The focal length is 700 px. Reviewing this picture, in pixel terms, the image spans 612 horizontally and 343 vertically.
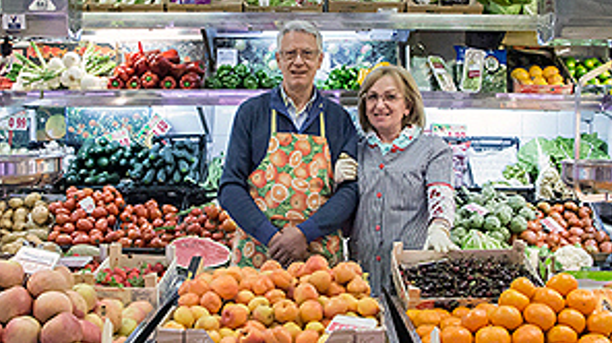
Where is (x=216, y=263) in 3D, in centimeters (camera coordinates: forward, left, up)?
(316, 40, -41)

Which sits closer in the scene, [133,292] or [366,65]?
[133,292]

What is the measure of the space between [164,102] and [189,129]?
868 millimetres

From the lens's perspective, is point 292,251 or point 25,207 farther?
point 25,207

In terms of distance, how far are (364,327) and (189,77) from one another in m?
3.44

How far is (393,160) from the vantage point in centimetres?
333

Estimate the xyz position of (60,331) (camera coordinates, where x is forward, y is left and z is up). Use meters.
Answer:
(1.72, 0.60, -0.39)

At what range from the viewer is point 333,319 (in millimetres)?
2037

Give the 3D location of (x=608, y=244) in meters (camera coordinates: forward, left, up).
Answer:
(4.55, -1.94, -0.47)

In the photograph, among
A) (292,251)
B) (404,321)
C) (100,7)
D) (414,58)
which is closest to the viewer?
(404,321)

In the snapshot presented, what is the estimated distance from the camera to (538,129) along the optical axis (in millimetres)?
6249

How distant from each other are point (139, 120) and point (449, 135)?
8.44 feet

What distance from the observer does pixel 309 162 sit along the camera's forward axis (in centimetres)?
327

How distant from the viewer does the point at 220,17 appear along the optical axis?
13.1ft

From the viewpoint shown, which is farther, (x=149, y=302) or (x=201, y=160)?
(x=201, y=160)

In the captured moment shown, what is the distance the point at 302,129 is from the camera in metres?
3.29

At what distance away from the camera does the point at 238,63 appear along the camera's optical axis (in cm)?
556

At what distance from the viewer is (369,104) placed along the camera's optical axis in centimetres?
330

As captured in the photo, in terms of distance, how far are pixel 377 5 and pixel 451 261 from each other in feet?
7.64

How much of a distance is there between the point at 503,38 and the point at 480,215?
1.98 m

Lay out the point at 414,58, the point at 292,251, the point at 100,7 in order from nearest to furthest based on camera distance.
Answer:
the point at 292,251, the point at 100,7, the point at 414,58

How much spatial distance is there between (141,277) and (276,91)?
3.66ft

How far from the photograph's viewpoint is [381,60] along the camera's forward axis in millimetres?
5686
